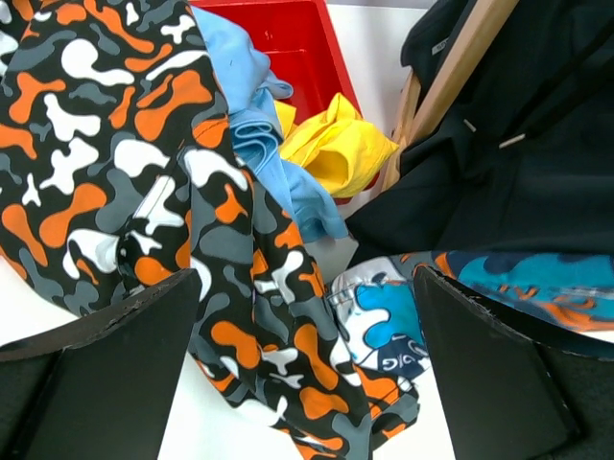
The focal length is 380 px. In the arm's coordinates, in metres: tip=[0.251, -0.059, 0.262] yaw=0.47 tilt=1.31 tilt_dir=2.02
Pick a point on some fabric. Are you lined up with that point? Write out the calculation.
Fabric: at (270, 335)
Going straight down, the gripper lands at: (288, 337)
Gap right in the picture ≈ -0.015 m
Gap up in the picture ≈ 0.001 m
Picture right, in the arm's axes = (cos(yaw), sin(yaw)) = (cos(0.47), sin(0.47)) = (0.892, 0.453)
Picture up, in the arm's axes = (-sin(yaw), cos(yaw)) = (-0.453, 0.892)
Move = gap right × picture right + gap up × picture up = -0.015 × (0.892, 0.453) + 0.001 × (-0.453, 0.892) = (-0.014, -0.006) m
New position = tip + move = (0.251, -0.059) + (-0.014, -0.006) = (0.237, -0.065) m
Distance to move = √((-0.014)² + (-0.006)²) = 0.015 m
Lined up (within 0.02 m)? 0.015 < 0.02, so yes
